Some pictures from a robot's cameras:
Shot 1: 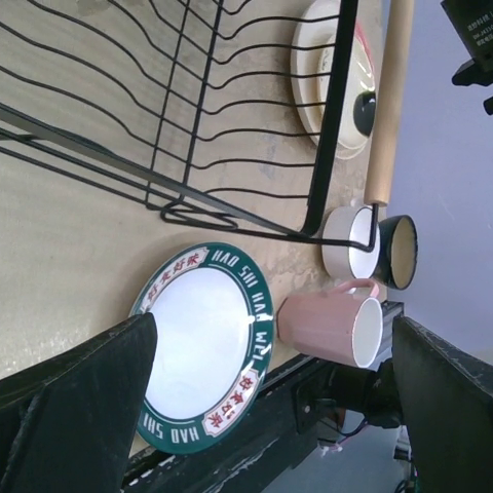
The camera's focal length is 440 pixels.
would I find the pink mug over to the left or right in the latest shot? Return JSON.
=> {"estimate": "right"}
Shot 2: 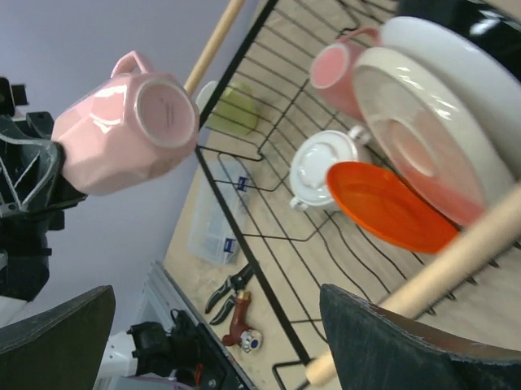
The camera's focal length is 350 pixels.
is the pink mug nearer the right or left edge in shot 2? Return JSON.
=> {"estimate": "left"}
